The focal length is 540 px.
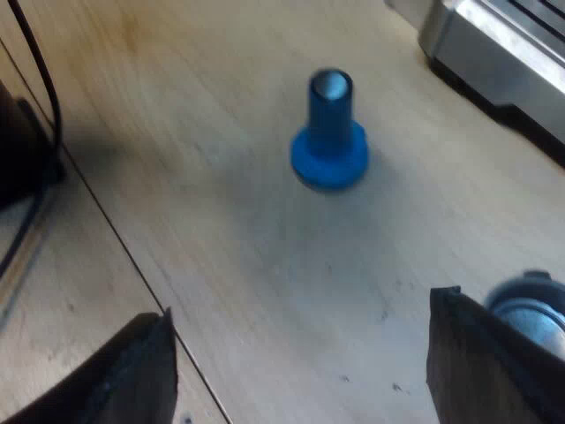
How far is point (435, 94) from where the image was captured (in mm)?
376

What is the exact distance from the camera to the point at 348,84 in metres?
0.29

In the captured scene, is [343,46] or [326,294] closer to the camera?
[326,294]

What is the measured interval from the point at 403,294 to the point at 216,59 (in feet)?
0.72

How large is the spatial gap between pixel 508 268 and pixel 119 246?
22.9 cm

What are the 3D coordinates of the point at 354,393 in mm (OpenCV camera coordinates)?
(33, 89, 280)

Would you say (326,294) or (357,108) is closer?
(326,294)

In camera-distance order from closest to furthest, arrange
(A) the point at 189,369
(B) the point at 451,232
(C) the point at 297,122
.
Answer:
(A) the point at 189,369 → (B) the point at 451,232 → (C) the point at 297,122

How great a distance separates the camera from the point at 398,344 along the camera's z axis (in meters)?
0.29

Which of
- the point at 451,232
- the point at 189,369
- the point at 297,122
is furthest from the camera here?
the point at 297,122

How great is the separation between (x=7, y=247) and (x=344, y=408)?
220 millimetres

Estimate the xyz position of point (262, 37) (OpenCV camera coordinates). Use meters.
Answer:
(-0.021, -0.139, 0.408)

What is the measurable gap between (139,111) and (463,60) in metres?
0.22

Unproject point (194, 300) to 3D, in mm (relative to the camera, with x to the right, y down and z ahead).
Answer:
(-55, 45, 308)

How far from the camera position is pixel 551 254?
0.32 metres

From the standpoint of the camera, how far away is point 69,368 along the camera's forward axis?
0.29 m

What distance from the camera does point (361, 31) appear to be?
40.8cm

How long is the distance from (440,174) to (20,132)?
258 mm

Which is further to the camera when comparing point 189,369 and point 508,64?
point 508,64

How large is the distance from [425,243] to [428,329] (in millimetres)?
53

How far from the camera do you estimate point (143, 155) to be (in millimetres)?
359

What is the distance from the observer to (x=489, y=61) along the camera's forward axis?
335 millimetres

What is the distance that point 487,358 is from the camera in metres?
0.09
